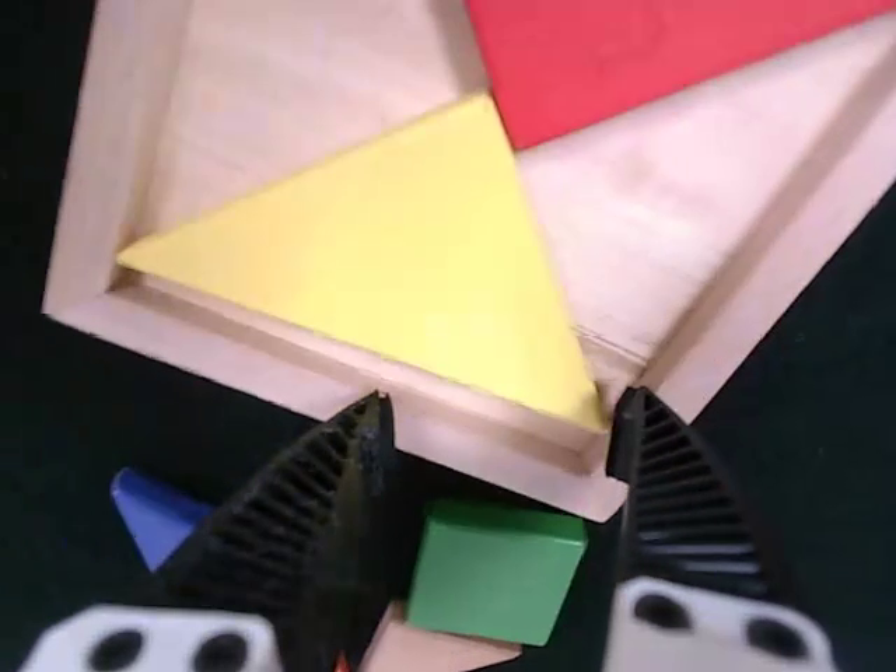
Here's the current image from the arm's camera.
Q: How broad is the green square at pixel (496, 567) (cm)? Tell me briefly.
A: Width-wise, the green square at pixel (496, 567) comes in at 3.6 centimetres.
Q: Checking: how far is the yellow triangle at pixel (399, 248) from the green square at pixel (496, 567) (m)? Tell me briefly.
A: The yellow triangle at pixel (399, 248) and the green square at pixel (496, 567) are 0.078 metres apart.
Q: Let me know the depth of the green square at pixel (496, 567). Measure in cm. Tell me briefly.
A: The depth of the green square at pixel (496, 567) is 14.7 centimetres.
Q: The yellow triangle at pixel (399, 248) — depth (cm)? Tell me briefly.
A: The yellow triangle at pixel (399, 248) appears at a camera distance of 12.0 centimetres.
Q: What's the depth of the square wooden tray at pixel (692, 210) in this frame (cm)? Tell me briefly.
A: The distance between the lens and the square wooden tray at pixel (692, 210) is 11.8 centimetres.
